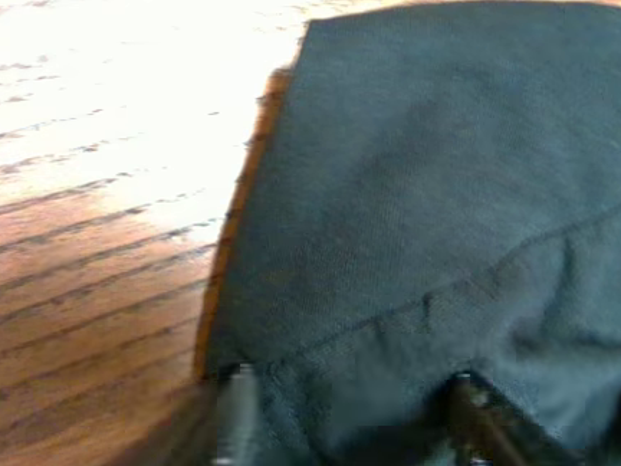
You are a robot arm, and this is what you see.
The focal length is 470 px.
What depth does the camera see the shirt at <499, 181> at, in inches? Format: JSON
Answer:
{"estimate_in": 4.4}
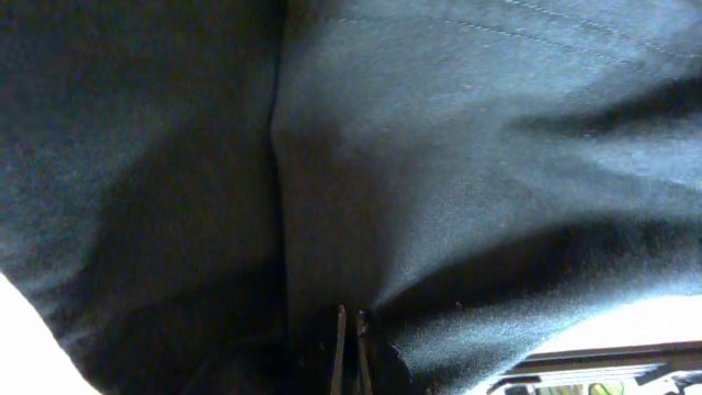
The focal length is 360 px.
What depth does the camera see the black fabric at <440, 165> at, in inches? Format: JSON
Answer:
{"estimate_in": 5.2}
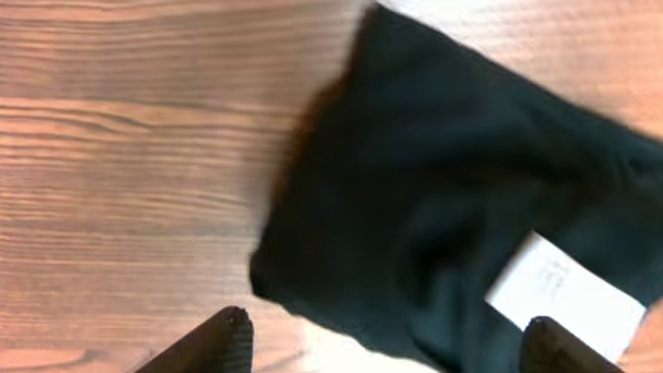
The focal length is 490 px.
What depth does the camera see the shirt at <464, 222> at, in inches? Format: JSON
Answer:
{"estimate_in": 9.9}
